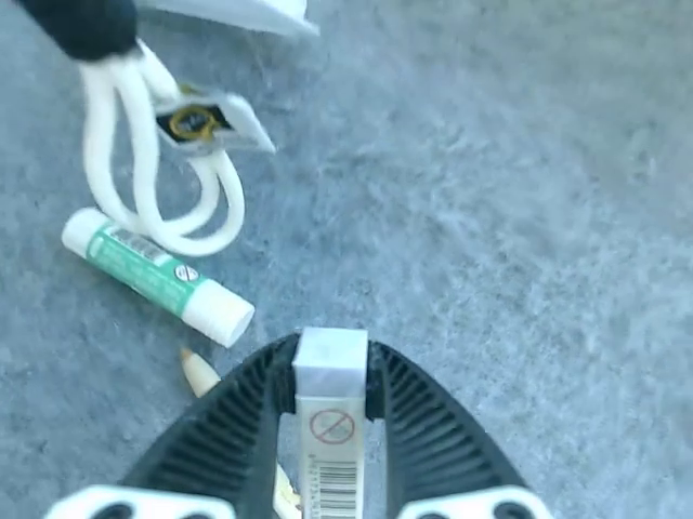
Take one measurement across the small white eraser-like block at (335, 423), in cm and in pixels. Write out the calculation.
True size ≈ 1.6 cm
Endpoints: (299, 423), (363, 423)
Size in pixels = 363 − 299 = 64 px
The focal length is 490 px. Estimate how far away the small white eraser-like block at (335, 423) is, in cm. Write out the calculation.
Distance from the camera = focal length × true size / size in pixels = 490 × 1.6 / 64 = 12.2 cm
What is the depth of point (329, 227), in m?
0.217
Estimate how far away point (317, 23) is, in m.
0.235
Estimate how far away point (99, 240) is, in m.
0.196
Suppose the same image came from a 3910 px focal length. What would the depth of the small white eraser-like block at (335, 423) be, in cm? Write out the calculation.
Distance from the camera = focal length × true size / size in pixels = 3910 × 1.6 / 64 = 97.8 cm
